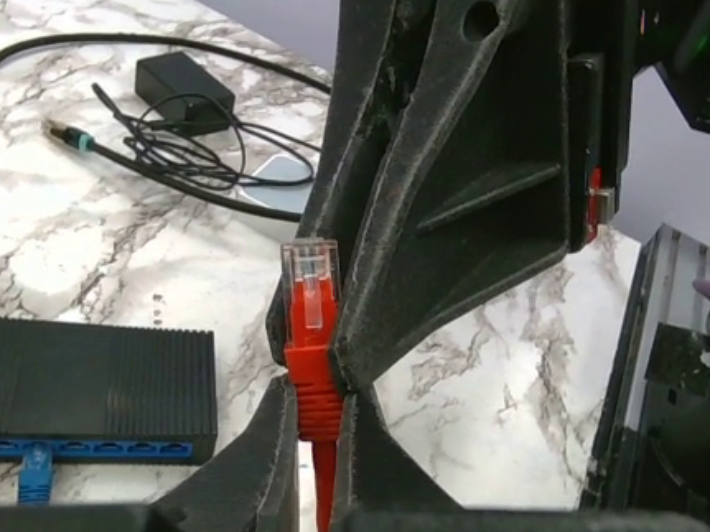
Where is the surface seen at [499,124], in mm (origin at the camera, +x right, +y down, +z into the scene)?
(36, -35, 161)

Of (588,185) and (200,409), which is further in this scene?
(200,409)

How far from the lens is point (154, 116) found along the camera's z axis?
0.522 meters

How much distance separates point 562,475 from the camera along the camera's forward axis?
380mm

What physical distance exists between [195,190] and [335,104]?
0.926 ft

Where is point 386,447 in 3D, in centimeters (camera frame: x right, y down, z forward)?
(0.5, 2.9, 10.0)

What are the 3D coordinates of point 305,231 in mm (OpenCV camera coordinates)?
(-11, -8, 147)

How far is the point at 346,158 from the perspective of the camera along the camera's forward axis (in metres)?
0.151

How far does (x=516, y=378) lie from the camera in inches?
16.95

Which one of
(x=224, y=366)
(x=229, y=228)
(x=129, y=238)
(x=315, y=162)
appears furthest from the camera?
(x=315, y=162)

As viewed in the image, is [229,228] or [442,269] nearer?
[442,269]

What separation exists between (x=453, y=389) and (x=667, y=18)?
0.249 m

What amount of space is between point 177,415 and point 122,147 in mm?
255

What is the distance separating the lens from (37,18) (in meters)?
0.579

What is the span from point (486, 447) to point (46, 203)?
0.314m

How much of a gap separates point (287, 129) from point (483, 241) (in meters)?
0.434

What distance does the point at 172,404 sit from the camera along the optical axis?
30.1cm

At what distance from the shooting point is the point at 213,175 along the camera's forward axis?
452 mm

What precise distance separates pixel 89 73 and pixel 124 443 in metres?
0.366

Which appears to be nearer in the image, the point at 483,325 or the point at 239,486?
the point at 239,486

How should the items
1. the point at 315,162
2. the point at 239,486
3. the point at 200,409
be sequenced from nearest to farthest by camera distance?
1. the point at 239,486
2. the point at 200,409
3. the point at 315,162

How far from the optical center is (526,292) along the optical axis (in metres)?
0.506

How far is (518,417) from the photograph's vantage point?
0.403m
